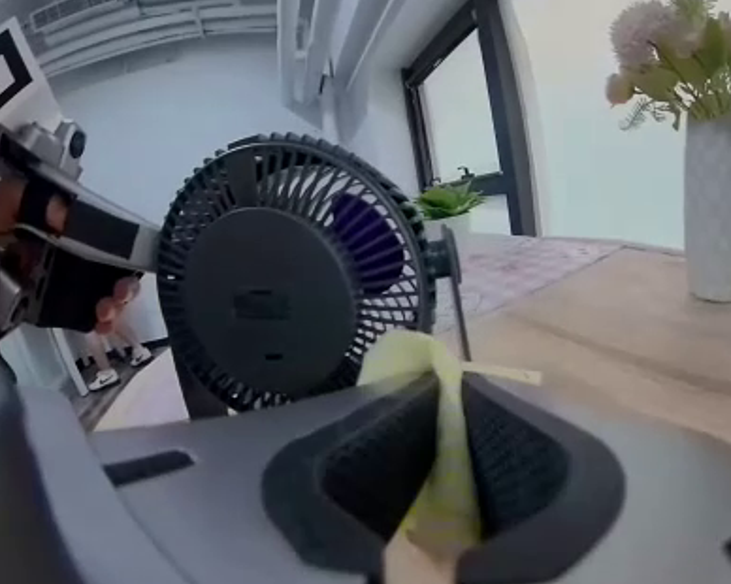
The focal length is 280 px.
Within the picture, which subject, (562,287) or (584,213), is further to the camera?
(584,213)

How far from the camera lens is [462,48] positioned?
1.05m

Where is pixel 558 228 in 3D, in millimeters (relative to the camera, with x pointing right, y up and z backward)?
(754, 233, -929)

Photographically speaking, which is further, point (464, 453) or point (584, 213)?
point (584, 213)

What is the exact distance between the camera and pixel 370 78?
1.62 metres

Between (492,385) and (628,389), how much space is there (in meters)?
0.13

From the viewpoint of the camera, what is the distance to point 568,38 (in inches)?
21.59

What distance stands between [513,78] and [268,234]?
1235mm

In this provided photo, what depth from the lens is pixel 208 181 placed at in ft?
0.41

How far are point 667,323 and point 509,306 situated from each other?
0.17 meters

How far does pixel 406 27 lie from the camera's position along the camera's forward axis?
1.10m

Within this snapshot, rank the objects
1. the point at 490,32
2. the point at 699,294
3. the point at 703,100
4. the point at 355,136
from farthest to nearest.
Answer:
the point at 355,136 > the point at 490,32 > the point at 699,294 > the point at 703,100

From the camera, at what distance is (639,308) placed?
0.20 meters

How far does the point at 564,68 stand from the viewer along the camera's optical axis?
62.1cm

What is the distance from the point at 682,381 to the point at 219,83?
3464 mm

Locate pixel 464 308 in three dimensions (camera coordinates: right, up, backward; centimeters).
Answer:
(11.7, -2.2, -33.2)

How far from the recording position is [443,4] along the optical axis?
0.90 m

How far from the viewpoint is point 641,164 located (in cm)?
51.1

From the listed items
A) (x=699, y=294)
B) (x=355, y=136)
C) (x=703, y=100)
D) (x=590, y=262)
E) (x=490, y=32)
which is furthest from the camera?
(x=355, y=136)

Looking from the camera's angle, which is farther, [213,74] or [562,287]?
[213,74]

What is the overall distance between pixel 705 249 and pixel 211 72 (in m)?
3.54

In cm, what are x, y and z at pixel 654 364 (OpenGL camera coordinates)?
(19.3, -6.3, -13.4)

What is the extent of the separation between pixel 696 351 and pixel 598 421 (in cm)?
18.6
